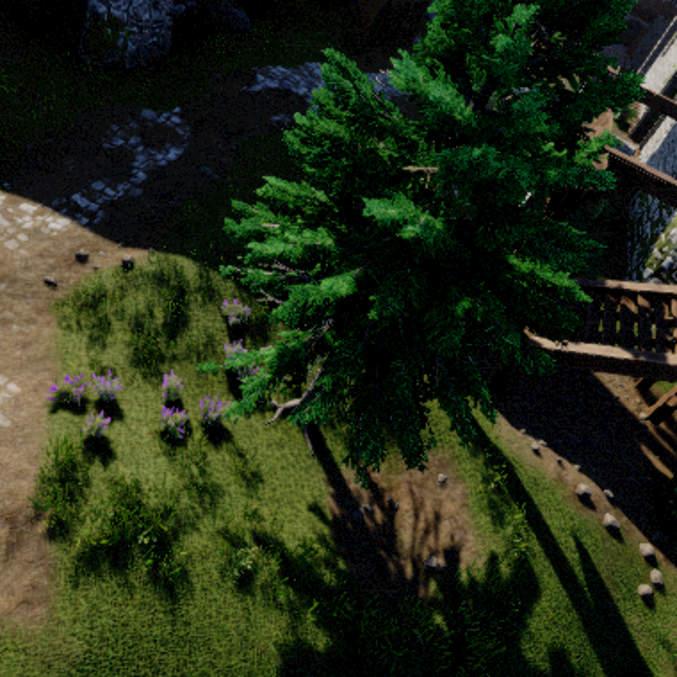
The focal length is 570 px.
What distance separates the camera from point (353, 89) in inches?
258

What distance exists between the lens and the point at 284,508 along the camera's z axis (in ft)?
37.0

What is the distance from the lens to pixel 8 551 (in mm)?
9061

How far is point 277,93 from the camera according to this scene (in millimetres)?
17865

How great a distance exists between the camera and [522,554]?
11517 mm

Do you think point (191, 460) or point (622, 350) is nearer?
point (191, 460)

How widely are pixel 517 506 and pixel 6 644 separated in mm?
9107

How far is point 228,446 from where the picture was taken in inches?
462

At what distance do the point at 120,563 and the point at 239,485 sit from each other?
8.16 ft

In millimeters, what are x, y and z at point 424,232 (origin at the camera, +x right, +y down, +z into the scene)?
(921, -1152, 5997)

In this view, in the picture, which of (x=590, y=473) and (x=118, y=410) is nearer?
(x=118, y=410)

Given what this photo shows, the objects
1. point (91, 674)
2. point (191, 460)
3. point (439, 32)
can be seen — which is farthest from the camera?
point (191, 460)

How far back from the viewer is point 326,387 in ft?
25.2

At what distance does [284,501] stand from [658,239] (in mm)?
18439

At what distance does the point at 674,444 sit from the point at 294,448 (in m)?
11.7

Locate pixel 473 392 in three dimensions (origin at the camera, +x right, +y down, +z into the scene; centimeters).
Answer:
(212, 81, 924)

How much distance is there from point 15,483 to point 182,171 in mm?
9135

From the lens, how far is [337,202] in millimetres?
9147

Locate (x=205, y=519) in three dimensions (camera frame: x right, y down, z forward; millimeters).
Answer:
(-2293, 3036, 10337)

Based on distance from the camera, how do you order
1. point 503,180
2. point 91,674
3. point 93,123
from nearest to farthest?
point 503,180
point 91,674
point 93,123

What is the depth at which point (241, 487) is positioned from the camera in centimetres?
1119

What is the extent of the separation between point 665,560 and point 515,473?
3.74 metres

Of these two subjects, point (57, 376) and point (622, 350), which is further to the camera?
point (622, 350)
